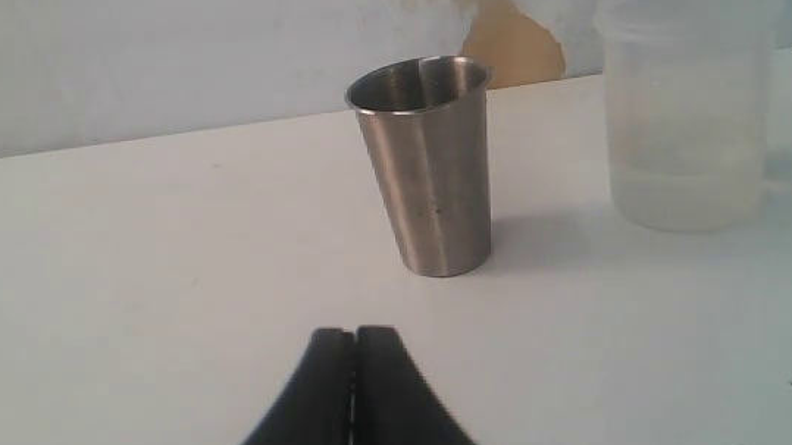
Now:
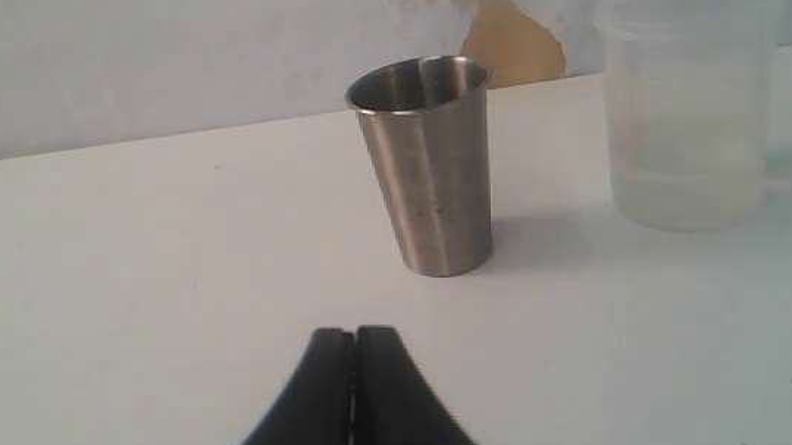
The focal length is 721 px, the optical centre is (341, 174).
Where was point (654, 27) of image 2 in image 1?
[654, 28]
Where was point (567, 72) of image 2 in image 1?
[567, 73]
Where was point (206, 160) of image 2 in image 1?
[205, 159]
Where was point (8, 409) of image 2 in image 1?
[6, 408]
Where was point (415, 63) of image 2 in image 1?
[415, 64]
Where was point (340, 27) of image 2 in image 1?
[339, 26]
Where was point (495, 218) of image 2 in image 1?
[495, 218]
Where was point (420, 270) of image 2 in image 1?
[420, 271]
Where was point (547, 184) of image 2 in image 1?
[546, 185]
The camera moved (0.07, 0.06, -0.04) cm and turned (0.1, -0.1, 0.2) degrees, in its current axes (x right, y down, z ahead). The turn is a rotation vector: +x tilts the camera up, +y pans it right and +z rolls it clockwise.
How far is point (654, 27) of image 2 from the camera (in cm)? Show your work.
In image 1: (654, 28)
Lens distortion: small
Corrected for the turn = (654, 28) rotated by (-0.1, 0.1, -0.2) degrees = (655, 28)
Disparity in x = 655 − 654 = 1 px, too small to triangulate
Estimated depth ≈ 40.1 cm
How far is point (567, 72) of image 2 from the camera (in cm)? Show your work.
In image 1: (567, 73)
Lens distortion: small
Corrected for the turn = (567, 73) rotated by (-0.1, 0.1, -0.2) degrees = (568, 73)
Disparity in x = 568 − 567 = 1 px, too small to triangulate
Estimated depth ≈ 69.3 cm
